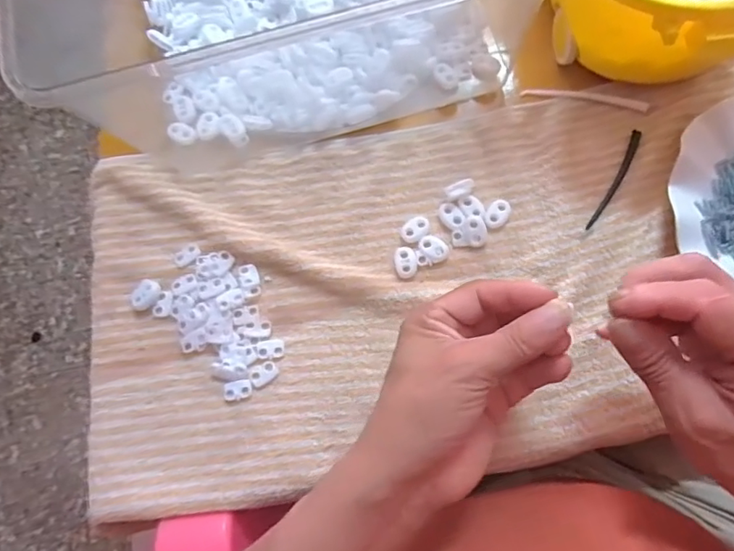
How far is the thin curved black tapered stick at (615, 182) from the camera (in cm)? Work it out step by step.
Edges: (639, 129), (590, 229)
Real span ≈ 8.1 cm
Apparent span = √((639 - 590)² + (229 - 129)²) = 111 px
Focal length ≈ 530 px
Depth = focal length · real span / apparent span = 530 · 8.1 / 111 = 38.7 cm
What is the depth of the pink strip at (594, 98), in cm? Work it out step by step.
Edges: (525, 89), (650, 107)
Real span ≈ 9.6 cm
Apparent span = √((650 - 525)² + (107 - 89)²) = 126 px
Depth = focal length · real span / apparent span = 530 · 9.6 / 126 = 40.4 cm
